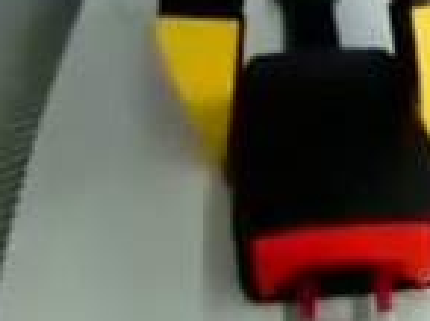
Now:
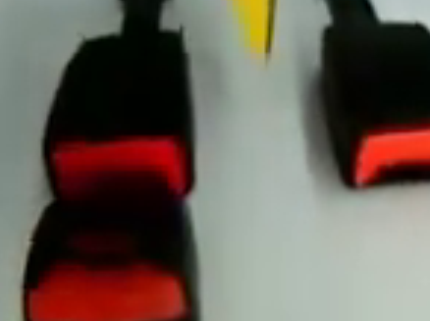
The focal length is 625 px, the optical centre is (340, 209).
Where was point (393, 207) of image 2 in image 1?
out of view
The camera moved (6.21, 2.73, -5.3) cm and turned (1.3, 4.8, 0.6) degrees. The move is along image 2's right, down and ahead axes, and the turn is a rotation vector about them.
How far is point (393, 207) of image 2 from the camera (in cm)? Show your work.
Same point in image 1: out of view, so can't triangulate
Estimated depth ≈ 22.0 cm
